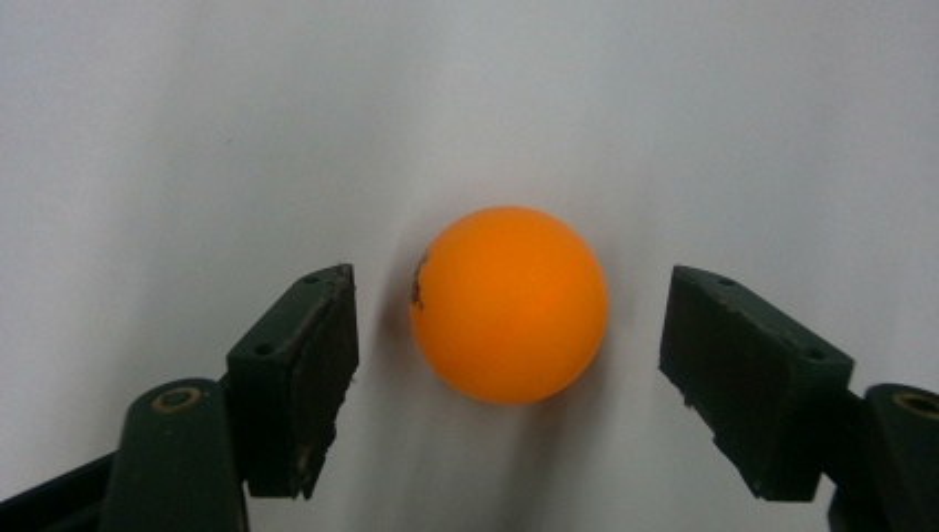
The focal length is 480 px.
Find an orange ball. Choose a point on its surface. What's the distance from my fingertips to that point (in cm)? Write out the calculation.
Where the fingertips would meet: pixel (510, 298), depth ≈ 11.4 cm
Orange ball: pixel (510, 287), depth ≈ 8.6 cm
Ahead = object depth - fingertip depth = 8.6 - 11.4 = -2.8 cm
Right of the fingertips ≈ -0.2 cm
Down from the fingertips ≈ -0.4 cm
Straight-line distance = √(ahead² + right² + down²) = √((-2.8)² + (-0.2)² + (-0.4)²) = 2.8 cm
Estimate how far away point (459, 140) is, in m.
0.126
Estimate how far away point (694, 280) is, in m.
0.087
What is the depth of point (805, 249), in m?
0.126
